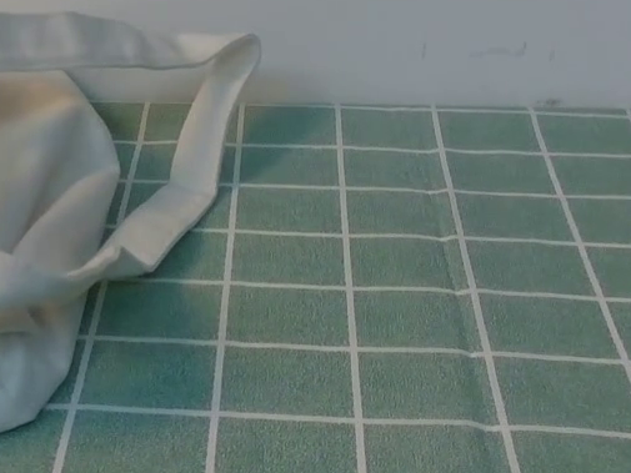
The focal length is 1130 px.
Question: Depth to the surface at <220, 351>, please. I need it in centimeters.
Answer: The depth is 40.8 centimeters.

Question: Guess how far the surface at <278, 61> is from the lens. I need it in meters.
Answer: 0.585 meters from the camera.

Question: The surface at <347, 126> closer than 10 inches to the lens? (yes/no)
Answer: No.

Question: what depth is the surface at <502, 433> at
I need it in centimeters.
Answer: 38.3 centimeters or so.

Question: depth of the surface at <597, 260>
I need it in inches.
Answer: Roughly 19.0 inches.

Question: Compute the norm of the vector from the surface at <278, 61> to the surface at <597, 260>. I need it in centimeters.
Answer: Somewhere around 19.6 centimeters.

